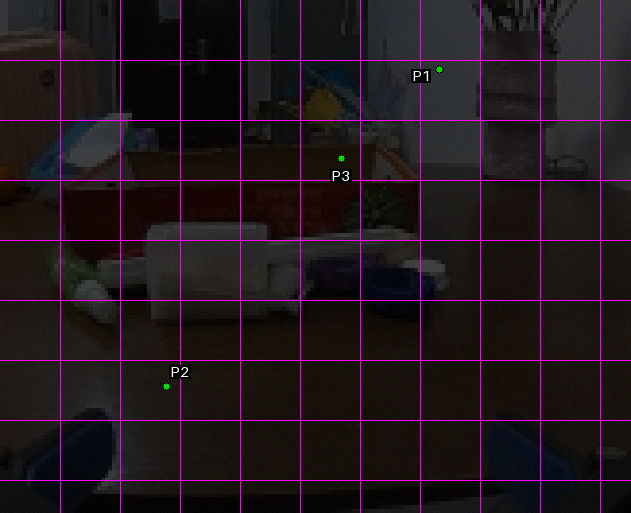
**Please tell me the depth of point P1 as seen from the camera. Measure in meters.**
I'd estimate 1.965 m.

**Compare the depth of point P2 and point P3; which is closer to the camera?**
Point P2, it seems.

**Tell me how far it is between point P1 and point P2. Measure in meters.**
It comes to 1.887 m.

